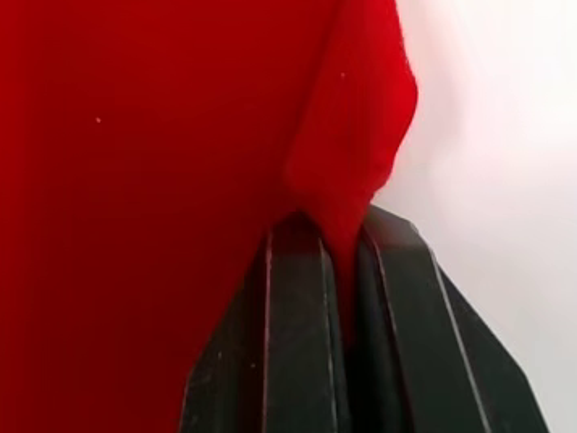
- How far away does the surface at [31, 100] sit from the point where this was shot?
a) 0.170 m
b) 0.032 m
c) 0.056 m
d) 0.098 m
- d)
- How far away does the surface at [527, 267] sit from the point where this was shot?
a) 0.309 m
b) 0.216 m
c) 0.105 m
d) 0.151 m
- c)
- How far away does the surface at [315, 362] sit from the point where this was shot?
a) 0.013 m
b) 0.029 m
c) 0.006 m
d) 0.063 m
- d)
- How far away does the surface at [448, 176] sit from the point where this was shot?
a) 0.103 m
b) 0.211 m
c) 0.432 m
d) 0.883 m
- a)
